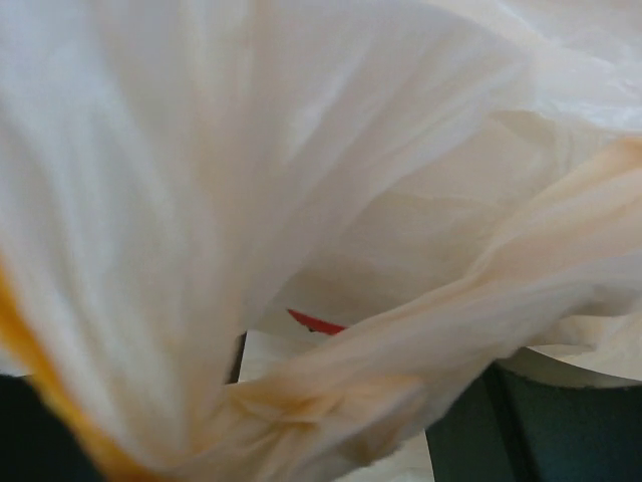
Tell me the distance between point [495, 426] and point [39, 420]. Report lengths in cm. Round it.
roughly 7 cm
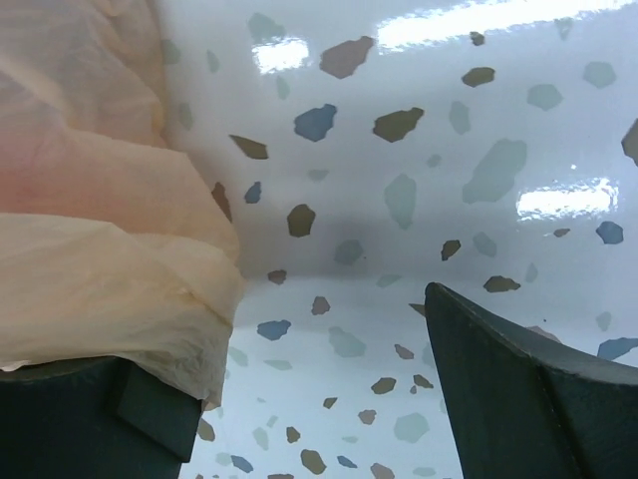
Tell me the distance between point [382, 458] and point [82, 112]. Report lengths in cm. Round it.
roughly 22 cm
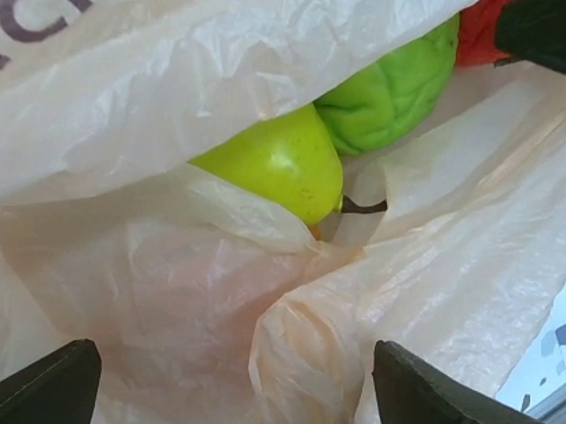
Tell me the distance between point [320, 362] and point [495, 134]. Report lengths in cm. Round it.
roughly 10 cm
